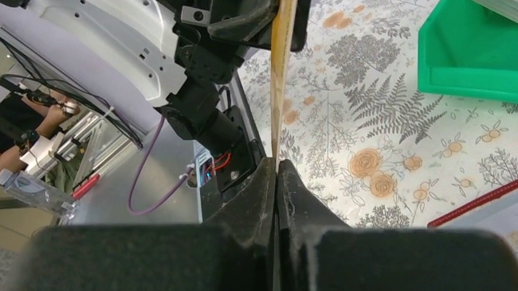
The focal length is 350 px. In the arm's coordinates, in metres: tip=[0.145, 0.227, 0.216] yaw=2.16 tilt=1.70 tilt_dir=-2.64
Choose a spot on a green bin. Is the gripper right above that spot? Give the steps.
Green bin: pixel (488, 55)
Spot straight below the gripper: below the image
Gap right in the image ≈ 0.139 m
Gap up in the image ≈ 0.242 m
Image right, in the arm's axes = (cos(yaw), sin(yaw)) = (cos(2.16), sin(2.16)) = (-0.556, 0.831)
Image up, in the arm's axes = (-sin(yaw), cos(yaw)) = (-0.831, -0.556)
Move = gap right * image right + gap up * image up = 0.139 * (-0.556, 0.831) + 0.242 * (-0.831, -0.556) = (-0.278, -0.019) m
Target = tip + move = (0.145, 0.227) + (-0.278, -0.019) = (-0.133, 0.208) m
Distance to move = sqrt((-0.278)^2 + (-0.019)^2) = 0.279 m
Lined up (within 0.02 m)? 0.279 >= 0.02, so no
